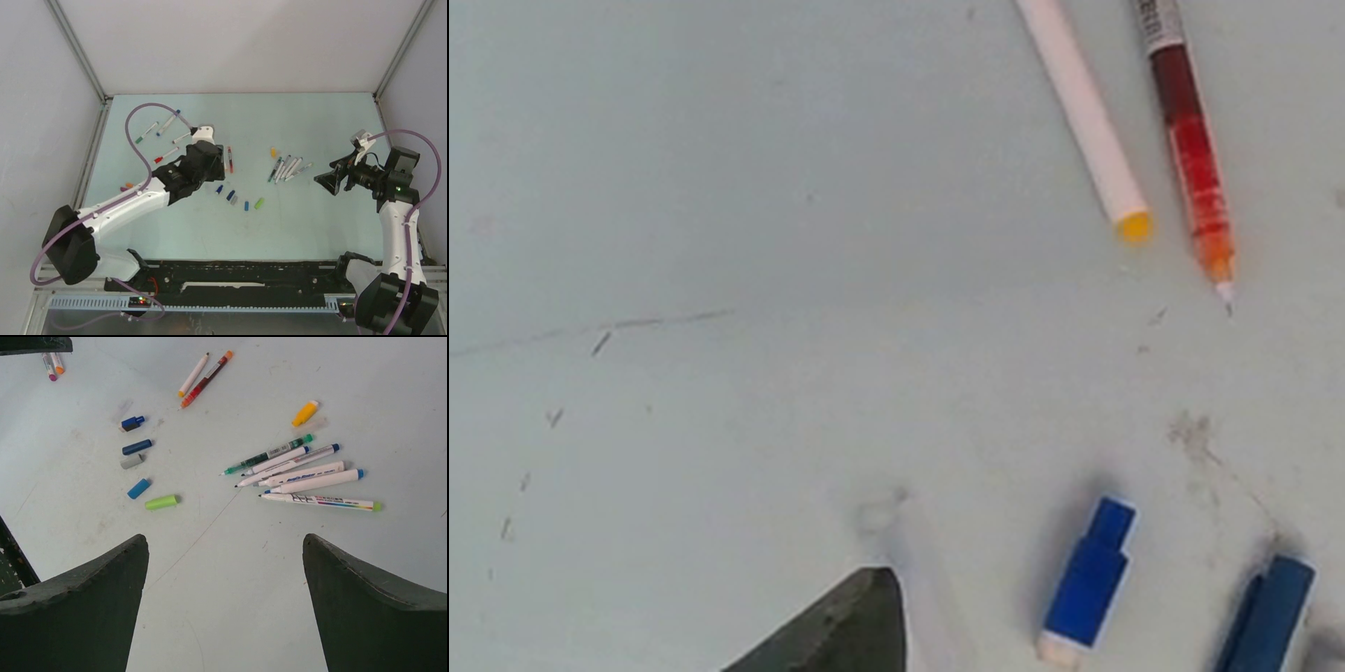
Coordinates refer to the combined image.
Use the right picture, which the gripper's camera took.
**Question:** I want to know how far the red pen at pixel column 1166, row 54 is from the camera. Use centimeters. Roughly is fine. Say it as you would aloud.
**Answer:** thirty centimetres

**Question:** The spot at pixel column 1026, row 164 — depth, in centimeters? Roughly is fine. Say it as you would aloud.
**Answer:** thirty-one centimetres

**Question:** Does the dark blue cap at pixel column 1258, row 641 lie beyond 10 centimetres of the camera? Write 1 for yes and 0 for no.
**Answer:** 1

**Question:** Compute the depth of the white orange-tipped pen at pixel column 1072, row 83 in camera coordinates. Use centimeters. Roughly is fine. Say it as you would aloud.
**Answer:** thirty centimetres

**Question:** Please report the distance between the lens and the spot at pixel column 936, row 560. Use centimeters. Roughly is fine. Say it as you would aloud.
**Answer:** twenty-nine centimetres

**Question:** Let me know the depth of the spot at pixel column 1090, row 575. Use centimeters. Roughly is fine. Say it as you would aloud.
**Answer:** twenty-eight centimetres

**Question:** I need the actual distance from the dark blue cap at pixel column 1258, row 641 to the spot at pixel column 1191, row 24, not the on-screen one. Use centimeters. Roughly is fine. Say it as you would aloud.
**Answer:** fifteen centimetres

